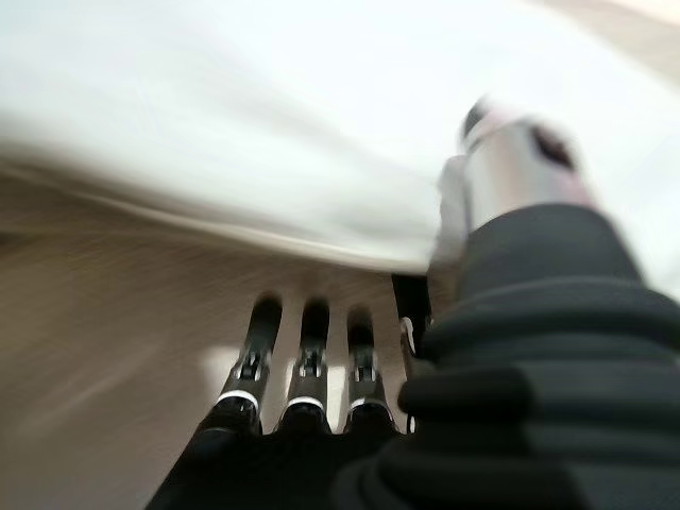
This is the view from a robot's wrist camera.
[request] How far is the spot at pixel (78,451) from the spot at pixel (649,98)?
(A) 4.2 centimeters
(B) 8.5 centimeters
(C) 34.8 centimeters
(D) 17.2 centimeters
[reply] C
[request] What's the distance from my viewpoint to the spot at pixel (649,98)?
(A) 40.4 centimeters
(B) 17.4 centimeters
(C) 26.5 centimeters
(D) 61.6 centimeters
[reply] B
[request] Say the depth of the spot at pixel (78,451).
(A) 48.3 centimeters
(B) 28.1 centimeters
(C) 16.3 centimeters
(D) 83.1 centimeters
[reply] C
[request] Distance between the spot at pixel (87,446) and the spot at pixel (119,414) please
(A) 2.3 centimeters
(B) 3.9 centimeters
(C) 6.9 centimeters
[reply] A
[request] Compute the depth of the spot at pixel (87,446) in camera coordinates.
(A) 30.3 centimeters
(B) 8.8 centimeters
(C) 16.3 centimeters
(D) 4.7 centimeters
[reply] C
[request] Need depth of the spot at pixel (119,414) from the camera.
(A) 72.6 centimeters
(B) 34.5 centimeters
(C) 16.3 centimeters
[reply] C
